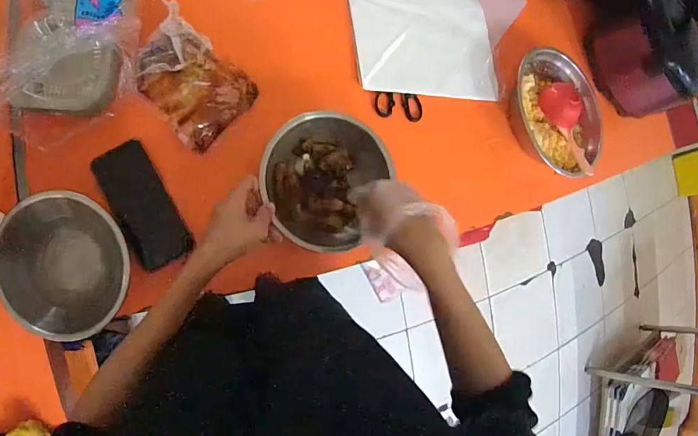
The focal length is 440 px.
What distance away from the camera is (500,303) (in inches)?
67.18

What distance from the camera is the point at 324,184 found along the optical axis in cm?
58.6

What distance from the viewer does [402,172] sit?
0.650m

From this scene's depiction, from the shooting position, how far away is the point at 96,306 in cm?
48.7

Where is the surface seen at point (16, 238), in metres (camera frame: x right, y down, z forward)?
(-0.408, 0.039, 0.424)

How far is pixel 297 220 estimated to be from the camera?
0.563m

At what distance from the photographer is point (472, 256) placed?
1.638 metres

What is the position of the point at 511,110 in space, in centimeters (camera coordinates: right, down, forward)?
(30.2, -18.5, 73.8)

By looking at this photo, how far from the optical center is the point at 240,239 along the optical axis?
0.436m

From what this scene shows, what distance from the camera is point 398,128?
65.5 centimetres

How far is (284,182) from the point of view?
55.5 centimetres

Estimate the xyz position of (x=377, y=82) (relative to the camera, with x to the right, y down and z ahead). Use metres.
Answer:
(0.046, -0.197, 0.621)
